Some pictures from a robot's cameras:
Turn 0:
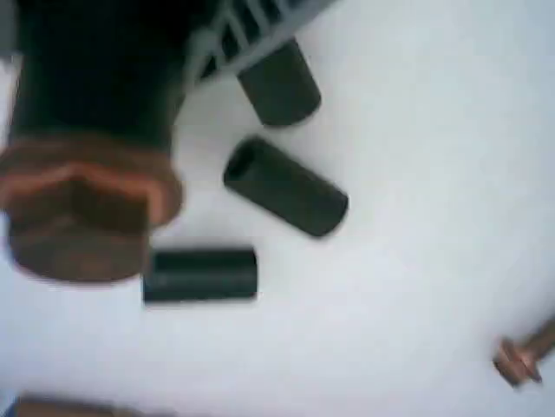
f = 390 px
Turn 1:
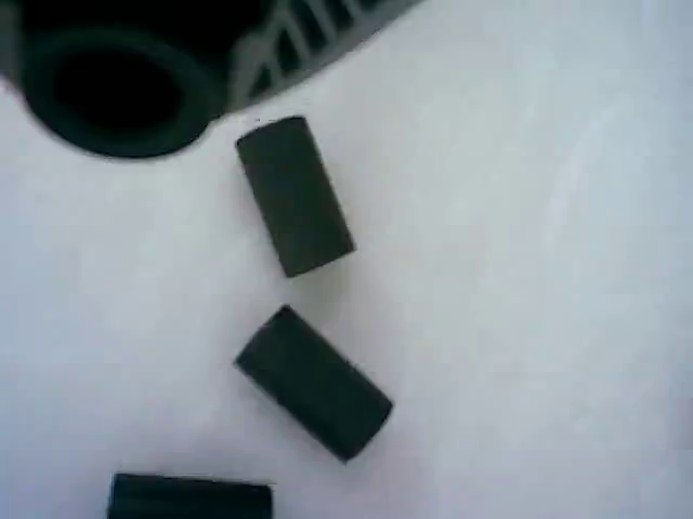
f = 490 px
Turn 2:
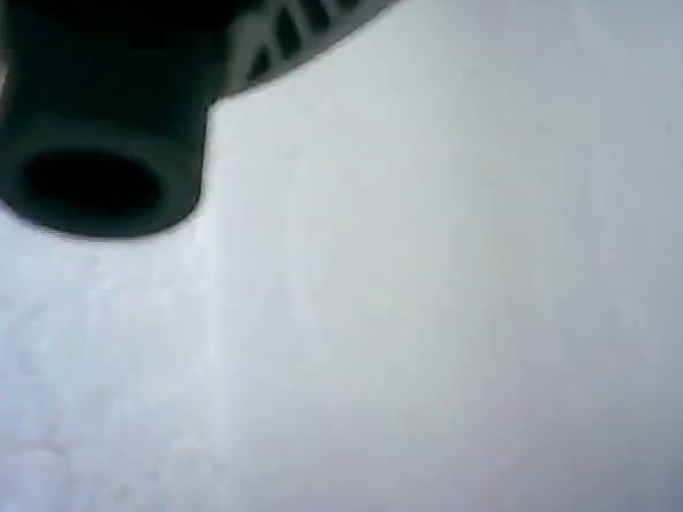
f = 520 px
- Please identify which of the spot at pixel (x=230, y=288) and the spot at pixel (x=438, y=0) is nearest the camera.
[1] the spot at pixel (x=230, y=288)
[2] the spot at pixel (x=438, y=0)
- [2]
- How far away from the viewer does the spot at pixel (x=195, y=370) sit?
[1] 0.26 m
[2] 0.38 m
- [1]
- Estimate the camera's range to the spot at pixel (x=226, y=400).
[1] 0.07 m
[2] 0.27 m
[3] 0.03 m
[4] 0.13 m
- [2]
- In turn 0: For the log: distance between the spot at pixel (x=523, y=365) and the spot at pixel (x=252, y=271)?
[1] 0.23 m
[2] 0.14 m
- [2]
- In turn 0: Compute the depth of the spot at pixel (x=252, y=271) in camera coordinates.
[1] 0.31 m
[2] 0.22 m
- [2]
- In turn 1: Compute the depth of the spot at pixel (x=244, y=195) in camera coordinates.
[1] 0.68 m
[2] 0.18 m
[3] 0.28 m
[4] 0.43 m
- [3]
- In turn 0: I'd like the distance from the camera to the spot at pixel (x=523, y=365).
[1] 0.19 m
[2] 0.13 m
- [1]
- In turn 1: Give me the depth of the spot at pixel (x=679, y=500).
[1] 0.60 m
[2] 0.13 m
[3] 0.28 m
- [3]
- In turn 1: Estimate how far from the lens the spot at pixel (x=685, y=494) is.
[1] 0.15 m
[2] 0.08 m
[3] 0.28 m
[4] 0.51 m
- [3]
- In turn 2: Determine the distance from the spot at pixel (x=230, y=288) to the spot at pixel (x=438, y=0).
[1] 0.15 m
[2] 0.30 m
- [1]
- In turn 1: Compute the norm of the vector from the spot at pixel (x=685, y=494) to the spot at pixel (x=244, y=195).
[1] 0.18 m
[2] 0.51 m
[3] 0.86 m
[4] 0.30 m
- [4]
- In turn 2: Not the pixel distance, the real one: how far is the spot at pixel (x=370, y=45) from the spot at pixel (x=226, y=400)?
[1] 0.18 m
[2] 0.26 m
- [1]
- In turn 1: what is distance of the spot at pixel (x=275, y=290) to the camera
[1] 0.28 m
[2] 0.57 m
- [1]
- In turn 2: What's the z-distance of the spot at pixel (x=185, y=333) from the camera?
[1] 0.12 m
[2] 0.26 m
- [2]
